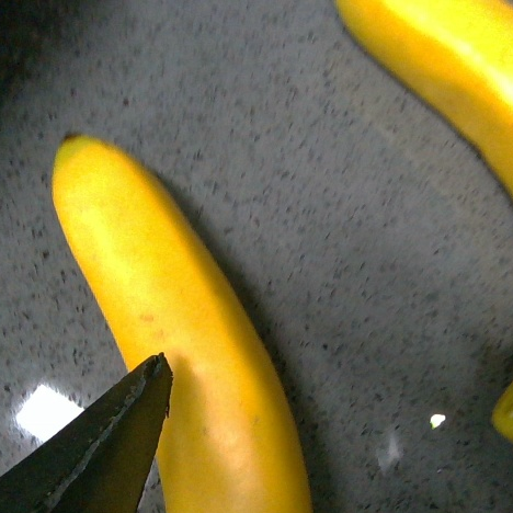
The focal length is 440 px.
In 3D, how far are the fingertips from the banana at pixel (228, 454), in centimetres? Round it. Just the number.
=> 4
